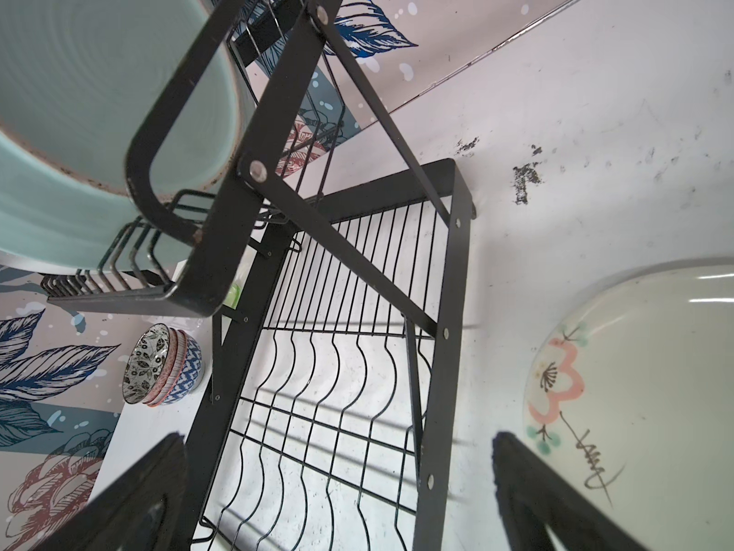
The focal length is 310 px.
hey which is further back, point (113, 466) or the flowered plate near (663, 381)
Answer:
point (113, 466)
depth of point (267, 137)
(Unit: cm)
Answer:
roughly 12.7 cm
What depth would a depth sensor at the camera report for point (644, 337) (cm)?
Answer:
roughly 21.7 cm
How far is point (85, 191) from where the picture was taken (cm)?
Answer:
roughly 13.5 cm
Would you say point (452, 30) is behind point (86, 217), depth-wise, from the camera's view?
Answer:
yes
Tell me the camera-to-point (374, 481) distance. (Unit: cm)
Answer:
roughly 27.9 cm
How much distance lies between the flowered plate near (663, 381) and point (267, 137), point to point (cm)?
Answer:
roughly 26.4 cm
